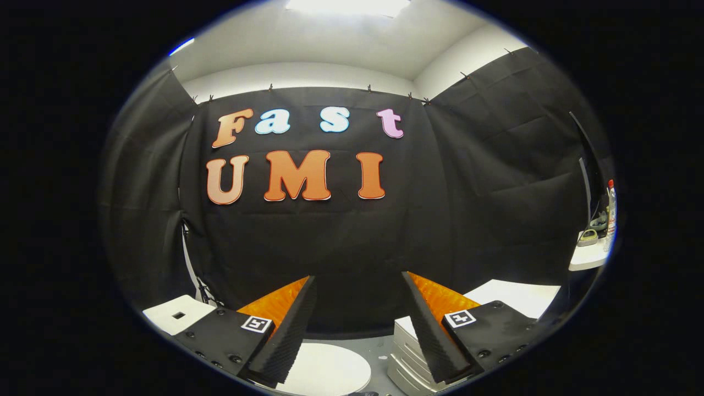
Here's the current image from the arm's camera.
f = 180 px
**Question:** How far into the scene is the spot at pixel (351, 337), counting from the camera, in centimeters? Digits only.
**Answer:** 102.5

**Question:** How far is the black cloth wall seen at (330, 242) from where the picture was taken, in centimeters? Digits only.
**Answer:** 103.6

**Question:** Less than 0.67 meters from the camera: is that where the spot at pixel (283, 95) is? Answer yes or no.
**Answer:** No

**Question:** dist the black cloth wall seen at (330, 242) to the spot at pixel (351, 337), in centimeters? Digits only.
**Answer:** 92.5

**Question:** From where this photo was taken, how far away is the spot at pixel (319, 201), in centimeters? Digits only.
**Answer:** 104.5

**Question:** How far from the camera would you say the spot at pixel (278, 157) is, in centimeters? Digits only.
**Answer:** 100.9

